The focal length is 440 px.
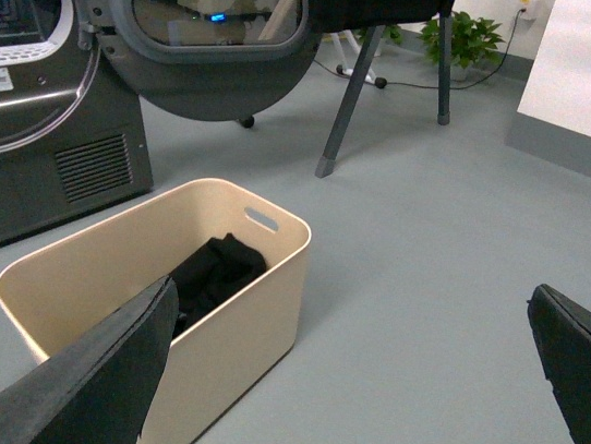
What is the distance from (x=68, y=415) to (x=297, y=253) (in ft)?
1.769

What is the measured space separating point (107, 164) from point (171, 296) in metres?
1.029

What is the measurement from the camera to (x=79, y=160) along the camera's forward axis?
987mm

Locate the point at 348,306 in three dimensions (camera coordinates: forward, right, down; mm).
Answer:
(877, 107, 169)

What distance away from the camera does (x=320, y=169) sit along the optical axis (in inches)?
52.69

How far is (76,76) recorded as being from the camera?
0.923 meters

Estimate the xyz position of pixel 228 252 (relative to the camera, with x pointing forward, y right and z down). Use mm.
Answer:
(763, -116, 53)

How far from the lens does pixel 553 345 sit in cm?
9.0

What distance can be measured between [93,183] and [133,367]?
1.052 meters

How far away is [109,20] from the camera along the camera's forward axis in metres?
0.854

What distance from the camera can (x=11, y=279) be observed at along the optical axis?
55.9 cm

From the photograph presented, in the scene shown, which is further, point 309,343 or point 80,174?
point 80,174

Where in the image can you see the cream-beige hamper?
(233, 323)

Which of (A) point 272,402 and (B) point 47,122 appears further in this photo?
(B) point 47,122

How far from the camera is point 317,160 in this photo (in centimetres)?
142.2

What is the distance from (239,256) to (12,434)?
70.1 cm

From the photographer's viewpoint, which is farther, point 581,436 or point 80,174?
point 80,174

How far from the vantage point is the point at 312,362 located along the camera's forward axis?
76.1 cm
